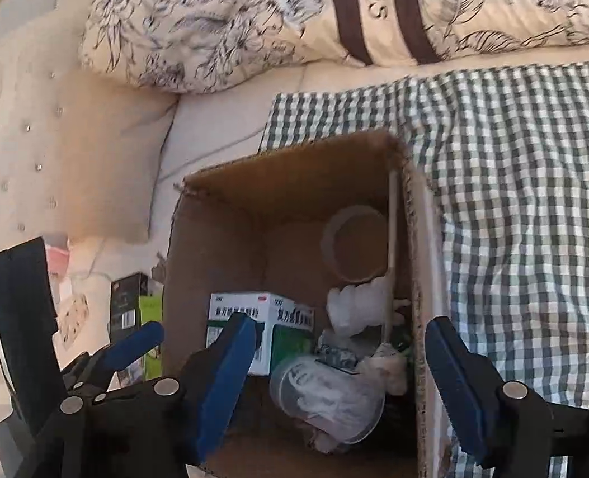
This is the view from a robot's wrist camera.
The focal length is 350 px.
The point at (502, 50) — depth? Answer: Looking through the camera, the point at (502, 50) is about 0.323 metres away.
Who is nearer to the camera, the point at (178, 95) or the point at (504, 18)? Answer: Between the point at (178, 95) and the point at (504, 18), the one closer to the camera is the point at (504, 18).
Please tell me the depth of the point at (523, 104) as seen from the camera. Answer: Seen from the camera, the point at (523, 104) lies at a depth of 0.302 metres.
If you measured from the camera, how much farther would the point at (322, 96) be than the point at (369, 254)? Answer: Relative to the camera, the point at (322, 96) is deeper than the point at (369, 254) by 0.112 metres.
